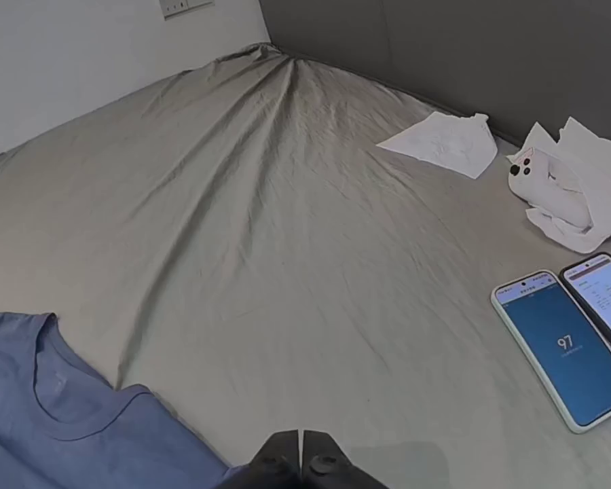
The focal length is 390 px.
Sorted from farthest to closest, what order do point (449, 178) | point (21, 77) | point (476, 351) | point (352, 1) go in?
point (21, 77)
point (352, 1)
point (449, 178)
point (476, 351)

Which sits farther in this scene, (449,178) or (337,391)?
(449,178)

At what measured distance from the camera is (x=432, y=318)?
32.0 cm

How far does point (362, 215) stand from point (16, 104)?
125.0 centimetres

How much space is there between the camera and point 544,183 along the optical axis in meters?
0.392

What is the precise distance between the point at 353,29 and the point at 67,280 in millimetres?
720

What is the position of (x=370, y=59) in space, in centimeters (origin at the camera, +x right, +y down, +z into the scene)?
(13.4, -38.9, 74.5)

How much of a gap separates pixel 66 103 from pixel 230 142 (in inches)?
33.50

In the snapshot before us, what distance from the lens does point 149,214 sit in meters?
0.530

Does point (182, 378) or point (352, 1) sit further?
point (352, 1)

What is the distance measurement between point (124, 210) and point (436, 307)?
46.9cm

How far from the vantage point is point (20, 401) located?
30.5 centimetres

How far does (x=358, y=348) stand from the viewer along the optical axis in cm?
31.1

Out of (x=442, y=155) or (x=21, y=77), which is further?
(x=21, y=77)

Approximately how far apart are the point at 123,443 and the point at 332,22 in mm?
894

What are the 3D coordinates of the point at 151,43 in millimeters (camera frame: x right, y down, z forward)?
(-509, -676, 1116)

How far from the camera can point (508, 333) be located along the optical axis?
29.3 cm

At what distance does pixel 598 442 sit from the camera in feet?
0.671

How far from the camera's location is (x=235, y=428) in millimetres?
272

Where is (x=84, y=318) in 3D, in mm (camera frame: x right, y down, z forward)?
(-255, 82, 392)

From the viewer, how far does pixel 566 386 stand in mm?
243

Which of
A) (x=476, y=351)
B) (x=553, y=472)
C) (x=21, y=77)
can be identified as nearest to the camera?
(x=553, y=472)

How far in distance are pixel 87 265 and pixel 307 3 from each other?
81.4 cm
